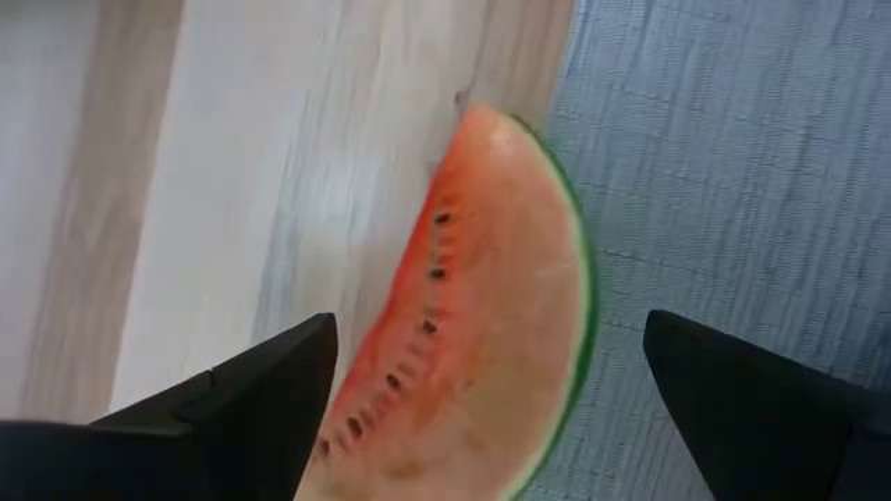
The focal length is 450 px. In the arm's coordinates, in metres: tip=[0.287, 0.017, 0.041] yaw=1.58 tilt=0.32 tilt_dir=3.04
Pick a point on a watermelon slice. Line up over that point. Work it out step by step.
Watermelon slice: pixel (479, 320)
Going straight down, the gripper lands at: (484, 321)
Gap right in the picture ≈ -0.001 m
Gap up in the picture ≈ 0.000 m
Picture right, in the arm's axes = (cos(yaw), sin(yaw)) = (cos(1.58), sin(1.58)) = (-0.009, 1.000)
Picture up, in the arm's axes = (-sin(yaw), cos(yaw)) = (-1.000, -0.009)
Move = gap right × picture right + gap up × picture up = -0.001 × (-0.009, 1.000) + 0.000 × (-1.000, -0.009) = (0.000, -0.001) m
Goal = tip + move = (0.287, 0.017) + (0.000, -0.001) = (0.287, 0.016) m
Length of the move = √(0.000² + (-0.001)²) = 0.001 m
Lined up before moving (within 0.02 m)? 0.001 < 0.02, so yes
